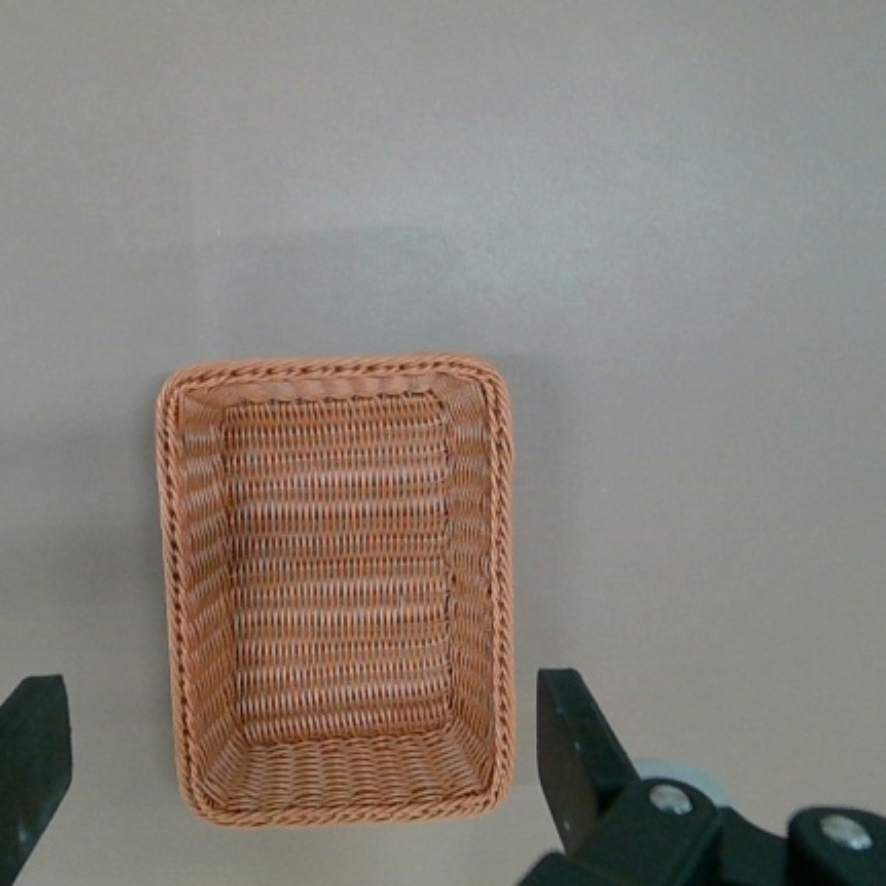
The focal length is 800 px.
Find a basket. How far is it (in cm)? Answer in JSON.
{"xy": [336, 490], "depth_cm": 60.1}
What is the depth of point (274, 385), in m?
0.578
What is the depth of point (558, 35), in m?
0.573
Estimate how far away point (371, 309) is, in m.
0.593
